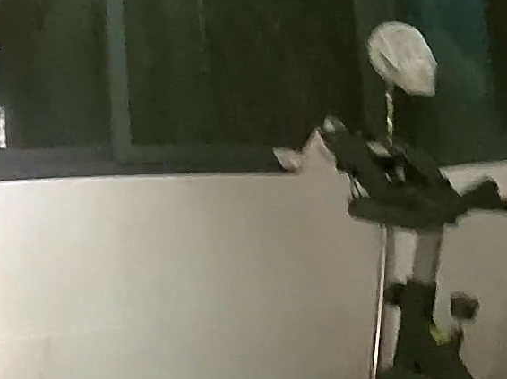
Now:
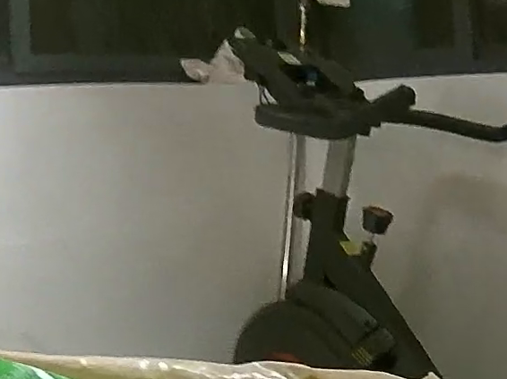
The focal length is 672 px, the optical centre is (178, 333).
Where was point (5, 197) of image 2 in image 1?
[107, 283]
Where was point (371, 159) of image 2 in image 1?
[458, 248]
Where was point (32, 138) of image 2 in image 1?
[133, 227]
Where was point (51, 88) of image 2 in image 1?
[150, 178]
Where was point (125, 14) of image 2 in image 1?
[220, 105]
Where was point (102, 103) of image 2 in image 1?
[199, 193]
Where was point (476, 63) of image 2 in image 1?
out of view
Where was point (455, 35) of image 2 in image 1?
out of view
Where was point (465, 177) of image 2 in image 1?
out of view
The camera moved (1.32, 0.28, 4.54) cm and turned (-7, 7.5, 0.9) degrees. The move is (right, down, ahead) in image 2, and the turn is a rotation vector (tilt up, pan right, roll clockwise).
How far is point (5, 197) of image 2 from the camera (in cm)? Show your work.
Same point in image 1: (107, 283)
Lens distortion: too large to triangulate
Depth ~ 125.3 cm
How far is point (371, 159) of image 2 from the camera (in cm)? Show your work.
Same point in image 1: (458, 248)
Lens distortion: too large to triangulate
Depth ~ 134.0 cm
